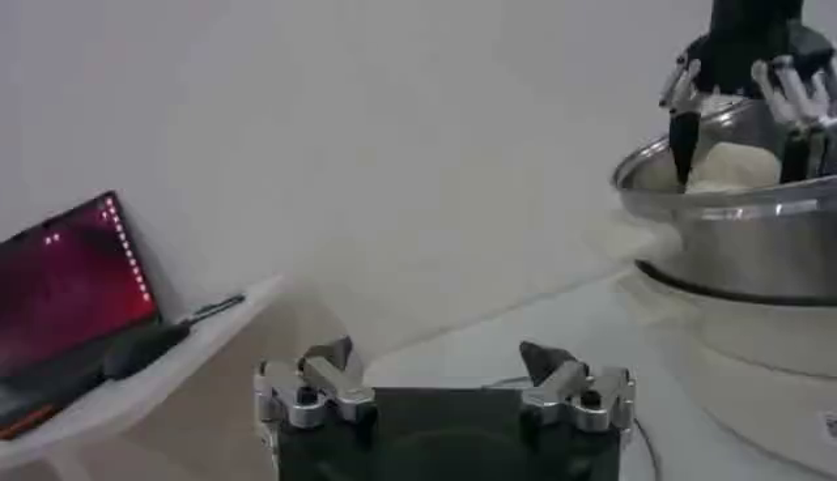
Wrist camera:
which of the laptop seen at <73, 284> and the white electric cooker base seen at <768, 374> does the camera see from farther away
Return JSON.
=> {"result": "laptop"}
